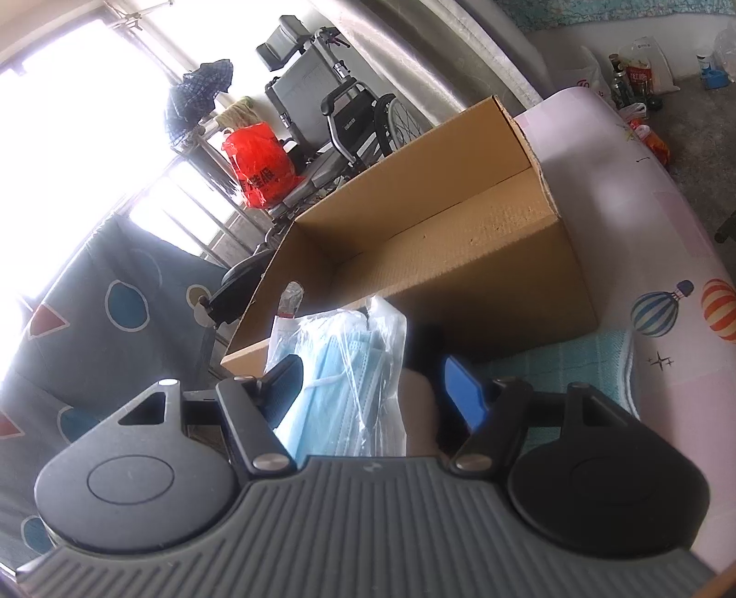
Estimate the distance that separates pixel <653, 380> and the teal cloth at <575, 364>.
about 71 mm
Next, the distance between pixel <216, 339> and the wheelchair at <350, 120>.
about 1199 mm
Of the two, the wheelchair at <350, 120> and the mask bag at <341, 377>, which one is farther back?
the wheelchair
Need the farther of the teal cloth at <575, 364> and pixel <555, 22> from the camera.
pixel <555, 22>
Quick one: depth of pixel <653, 380>?
about 194 mm
